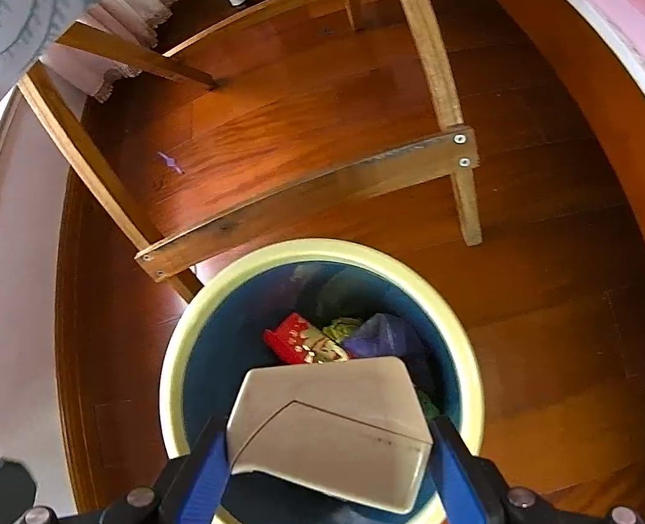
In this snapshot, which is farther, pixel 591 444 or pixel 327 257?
pixel 591 444

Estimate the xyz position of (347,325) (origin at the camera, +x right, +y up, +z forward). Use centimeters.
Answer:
(2.7, -6.9, 40.8)

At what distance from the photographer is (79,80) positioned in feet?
2.416

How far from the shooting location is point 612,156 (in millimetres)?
298

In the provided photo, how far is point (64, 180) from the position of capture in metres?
0.695

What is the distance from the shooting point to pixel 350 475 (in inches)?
3.65

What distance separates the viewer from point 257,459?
97 millimetres

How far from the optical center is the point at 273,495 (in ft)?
0.957

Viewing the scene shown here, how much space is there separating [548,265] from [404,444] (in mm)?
432

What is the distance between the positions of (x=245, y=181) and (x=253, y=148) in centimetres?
6.5

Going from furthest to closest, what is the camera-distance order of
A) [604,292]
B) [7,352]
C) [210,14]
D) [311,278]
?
[210,14] → [7,352] → [604,292] → [311,278]

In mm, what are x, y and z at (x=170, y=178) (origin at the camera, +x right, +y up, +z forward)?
(-289, 169, 674)

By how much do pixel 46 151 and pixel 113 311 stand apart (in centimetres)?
41.2

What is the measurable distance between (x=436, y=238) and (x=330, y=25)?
526 millimetres

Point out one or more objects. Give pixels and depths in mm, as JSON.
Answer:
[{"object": "beige carton", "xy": [335, 433], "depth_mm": 98}]

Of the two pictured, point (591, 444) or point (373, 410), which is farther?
point (591, 444)

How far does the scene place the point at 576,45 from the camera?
27.1 cm

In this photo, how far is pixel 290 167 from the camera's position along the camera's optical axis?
1.949ft
